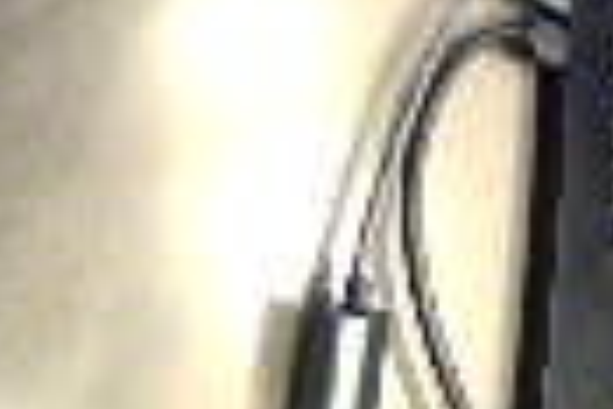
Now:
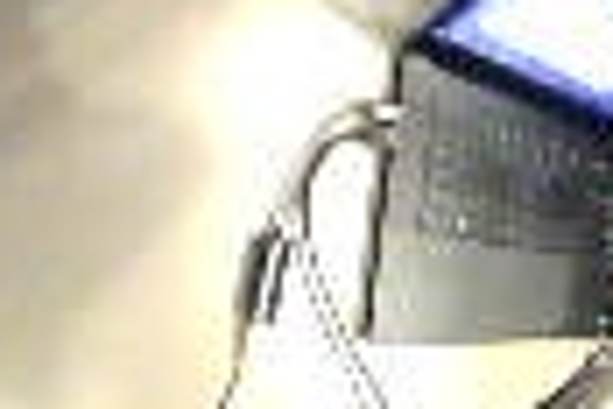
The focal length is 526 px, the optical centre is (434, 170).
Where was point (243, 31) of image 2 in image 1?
out of view
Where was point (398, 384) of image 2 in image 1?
out of view
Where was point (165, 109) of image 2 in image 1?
out of view
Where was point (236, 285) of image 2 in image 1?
out of view
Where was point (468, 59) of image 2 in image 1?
out of view
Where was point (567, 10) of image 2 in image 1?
out of view
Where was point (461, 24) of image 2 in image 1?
out of view
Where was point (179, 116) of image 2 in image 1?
out of view
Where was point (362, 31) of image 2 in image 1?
out of view
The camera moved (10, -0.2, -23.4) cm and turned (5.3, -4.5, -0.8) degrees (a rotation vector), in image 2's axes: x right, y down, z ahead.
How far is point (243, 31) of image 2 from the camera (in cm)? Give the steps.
Same point in image 1: out of view, so can't triangulate
Depth by eye ≈ 36.9 cm
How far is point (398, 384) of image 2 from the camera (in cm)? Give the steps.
Same point in image 1: out of view, so can't triangulate
Depth by eye ≈ 43.4 cm
